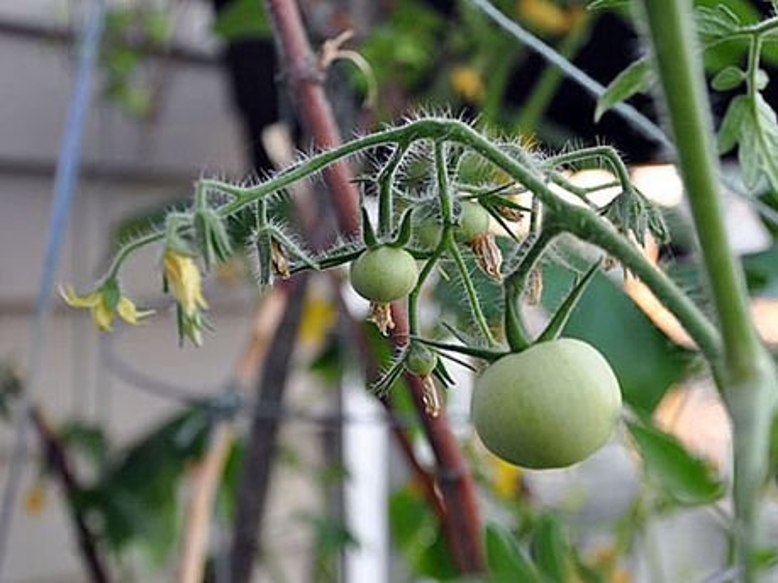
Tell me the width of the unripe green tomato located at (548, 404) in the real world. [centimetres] approximately 4.2 cm
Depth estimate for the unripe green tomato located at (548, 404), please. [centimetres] approximately 52.2 cm
